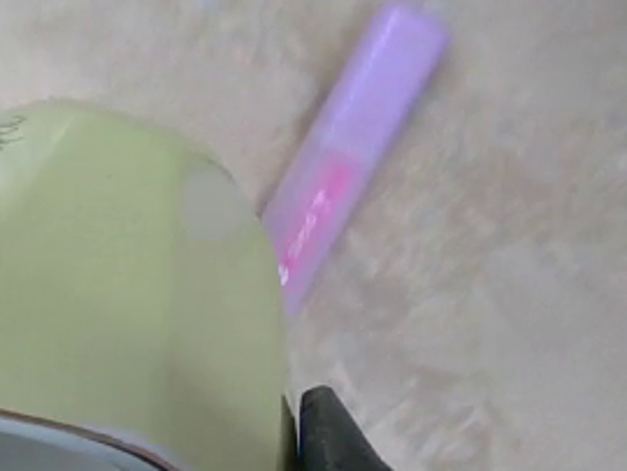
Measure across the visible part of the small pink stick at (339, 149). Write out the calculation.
Actual size: about 2.1 cm
Edge pixels: (311, 133), (373, 168)
Size in pixels = sqrt((373 - 311)^2 + (168 - 133)^2) = 71 px
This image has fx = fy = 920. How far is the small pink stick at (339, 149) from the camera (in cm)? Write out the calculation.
Distance from the camera = focal length * actual size / size in pixels = 920 * 2.1 / 71 = 27.2 cm
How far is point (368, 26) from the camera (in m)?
0.276
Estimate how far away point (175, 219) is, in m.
0.136
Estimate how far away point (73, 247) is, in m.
0.117
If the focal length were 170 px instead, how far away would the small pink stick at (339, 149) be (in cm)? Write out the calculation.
Distance from the camera = focal length * actual size / size in pixels = 170 * 2.1 / 71 = 5.0 cm
